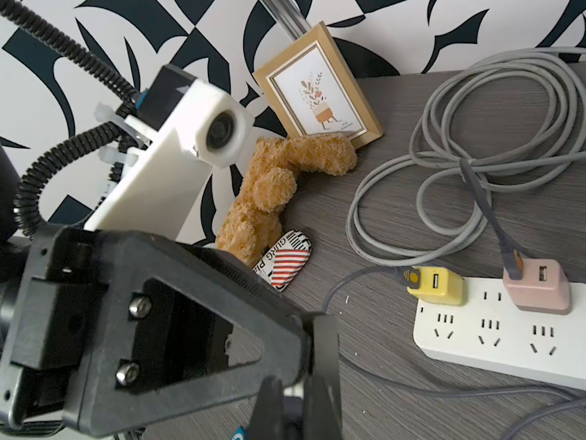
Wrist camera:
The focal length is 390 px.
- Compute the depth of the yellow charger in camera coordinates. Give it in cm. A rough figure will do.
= 36
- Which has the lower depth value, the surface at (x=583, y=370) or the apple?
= not in the image
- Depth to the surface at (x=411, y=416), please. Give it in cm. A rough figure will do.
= 40
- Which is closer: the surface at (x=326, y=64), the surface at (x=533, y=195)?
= surface at (x=533, y=195)
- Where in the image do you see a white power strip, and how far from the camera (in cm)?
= (x=573, y=351), 32 cm
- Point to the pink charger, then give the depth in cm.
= (x=535, y=288), 31 cm
